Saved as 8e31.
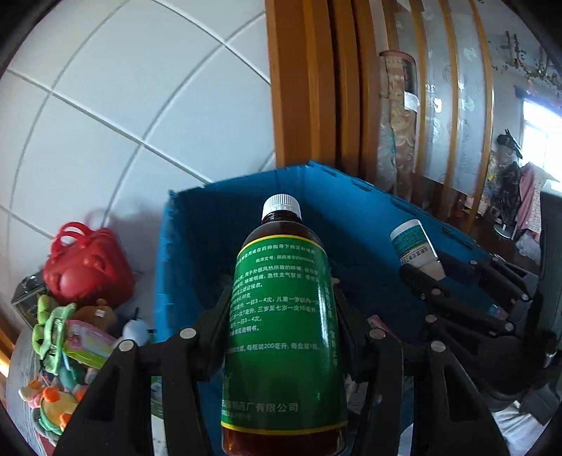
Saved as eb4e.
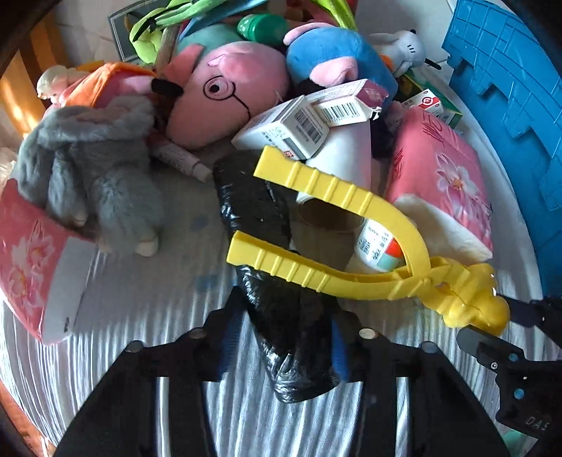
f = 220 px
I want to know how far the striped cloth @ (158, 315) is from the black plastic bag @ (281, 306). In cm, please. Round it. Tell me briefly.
Approximately 8 centimetres.

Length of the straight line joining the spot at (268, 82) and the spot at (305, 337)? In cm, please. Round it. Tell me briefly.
Just about 18 centimetres.

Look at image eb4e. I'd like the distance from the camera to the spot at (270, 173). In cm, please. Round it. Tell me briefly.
Somewhere near 7 centimetres.

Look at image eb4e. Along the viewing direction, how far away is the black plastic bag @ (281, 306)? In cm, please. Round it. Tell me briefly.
Its depth is about 10 centimetres.

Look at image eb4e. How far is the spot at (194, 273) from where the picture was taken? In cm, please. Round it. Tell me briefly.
Maybe 12 centimetres.

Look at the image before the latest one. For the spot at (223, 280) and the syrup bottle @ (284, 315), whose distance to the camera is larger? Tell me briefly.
The spot at (223, 280), it's more distant.

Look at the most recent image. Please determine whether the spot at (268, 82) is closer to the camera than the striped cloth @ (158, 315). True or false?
false

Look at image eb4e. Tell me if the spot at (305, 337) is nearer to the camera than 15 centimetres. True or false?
true

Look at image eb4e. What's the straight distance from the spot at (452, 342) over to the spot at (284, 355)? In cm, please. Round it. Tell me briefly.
Estimated: 13 centimetres.

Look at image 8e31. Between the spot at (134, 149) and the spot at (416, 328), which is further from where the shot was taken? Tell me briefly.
Looks like the spot at (134, 149).

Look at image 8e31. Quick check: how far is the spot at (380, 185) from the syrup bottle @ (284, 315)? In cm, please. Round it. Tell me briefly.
About 102 centimetres.

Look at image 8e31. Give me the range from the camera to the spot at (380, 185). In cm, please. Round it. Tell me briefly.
That's 94 centimetres.

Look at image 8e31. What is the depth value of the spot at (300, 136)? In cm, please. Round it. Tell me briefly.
I'd estimate 67 centimetres.

